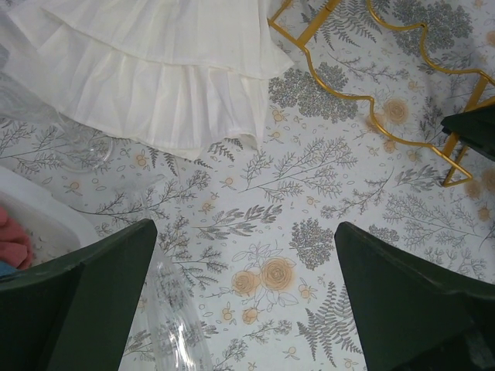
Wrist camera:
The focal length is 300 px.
Q: Suppose the picture is shown in a mirror. Does the red cloth at column 16, row 251 then appear on the left?
A: no
Q: Trimming one side off the image so that the part of the white cloth at column 168, row 75 is cut out, which side goes, the right or left?
A: left
Q: Would turning the camera to the left make the red cloth at column 16, row 251 drift toward the edge of the frame?
A: no
